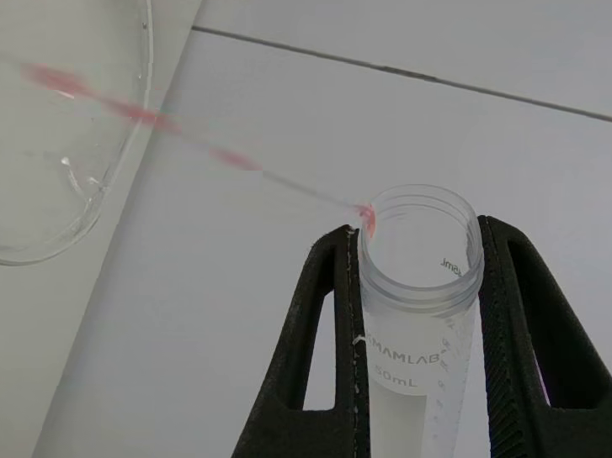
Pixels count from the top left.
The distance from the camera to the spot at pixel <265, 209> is 401mm.
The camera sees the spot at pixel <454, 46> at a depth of 437mm.
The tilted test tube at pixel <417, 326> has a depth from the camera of 148mm.
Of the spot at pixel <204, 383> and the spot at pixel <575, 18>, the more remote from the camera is the spot at pixel <575, 18>.
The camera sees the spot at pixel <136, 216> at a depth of 403mm.
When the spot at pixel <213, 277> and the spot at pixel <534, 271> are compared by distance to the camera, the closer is the spot at pixel <534, 271>.
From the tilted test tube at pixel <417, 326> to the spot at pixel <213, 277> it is 257mm.
